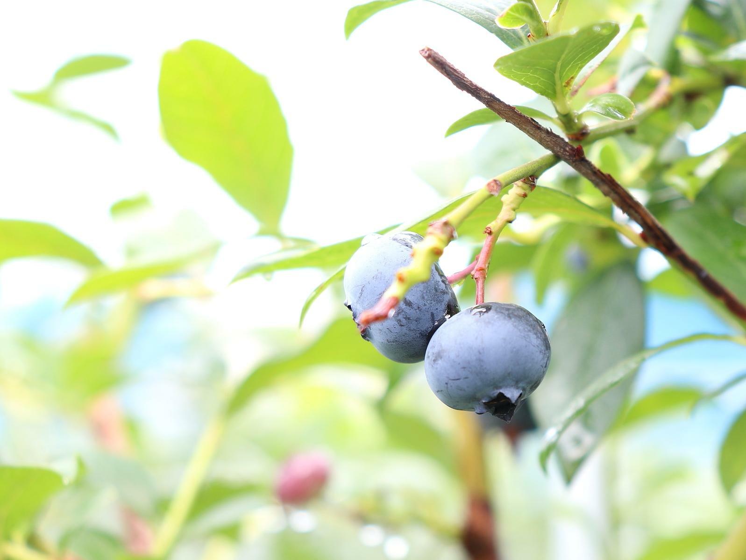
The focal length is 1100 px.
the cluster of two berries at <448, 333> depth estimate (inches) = 4.6
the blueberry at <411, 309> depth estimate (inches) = 4.7
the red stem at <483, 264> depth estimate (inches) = 4.6
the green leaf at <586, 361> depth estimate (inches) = 7.0
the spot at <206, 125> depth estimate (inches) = 7.3
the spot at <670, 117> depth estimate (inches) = 6.7
